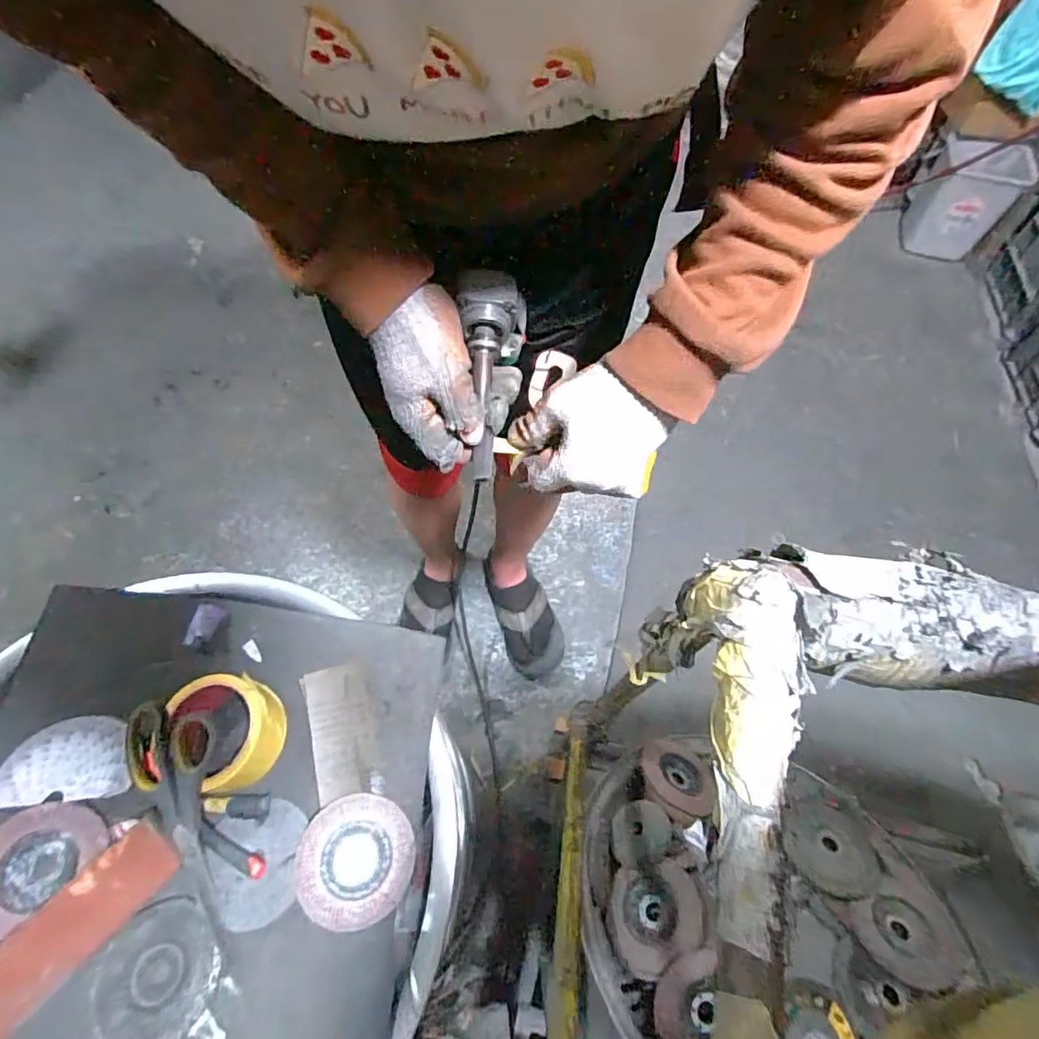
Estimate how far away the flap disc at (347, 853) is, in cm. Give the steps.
Edge pixels: (355, 792), (355, 932)
Actual size ≈ 11.5 cm
Size in pixels = 932 − 792 = 140 px
Focal length ≈ 540 px
Distance from the camera = focal length × actual size / size in pixels = 540 × 11.5 / 140 = 44.4 cm
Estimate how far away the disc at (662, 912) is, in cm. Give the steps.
Edge pixels: (655, 865), (655, 979)
Actual size ≈ 10.9 cm
Size in pixels = 979 − 865 = 114 px
Distance from the camera = focal length × actual size / size in pixels = 540 × 10.9 / 114 = 51.6 cm
